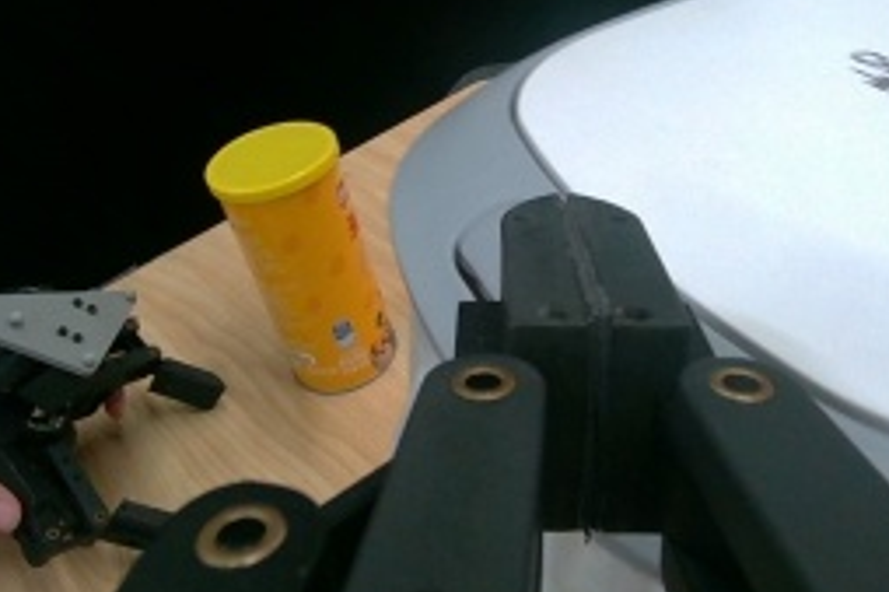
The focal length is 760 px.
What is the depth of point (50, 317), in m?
0.35
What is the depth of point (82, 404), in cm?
40.3
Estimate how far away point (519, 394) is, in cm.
6.9
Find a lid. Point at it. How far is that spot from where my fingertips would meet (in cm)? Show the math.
Where the fingertips would meet: pixel (558, 275), depth ~ 11.2 cm
Lid: pixel (281, 155), depth ~ 40.4 cm
Forward = object depth - fingertip depth = 40.4 - 11.2 = 29.2 cm
Right of the fingertips ~ -12.4 cm
Down from the fingertips ~ -4.2 cm
Total distance = sqrt(forward**2 + right**2 + down**2) = sqrt(29.2**2 + (-12.4)**2 + (-4.2)**2) = 32.0 cm
